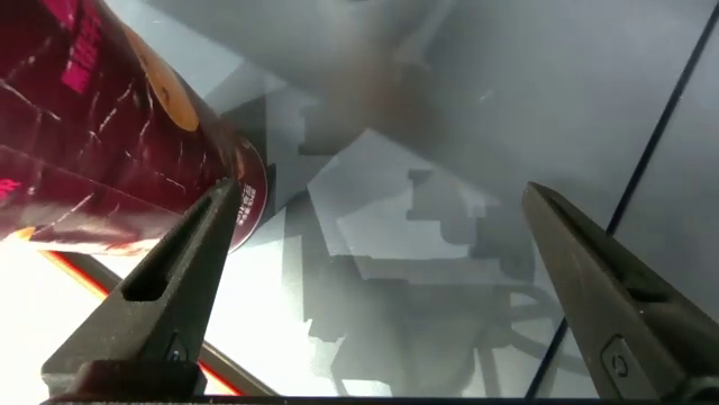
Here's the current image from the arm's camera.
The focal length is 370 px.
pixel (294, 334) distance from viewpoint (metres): 0.17
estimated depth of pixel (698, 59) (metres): 0.21
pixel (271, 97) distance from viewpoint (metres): 0.21
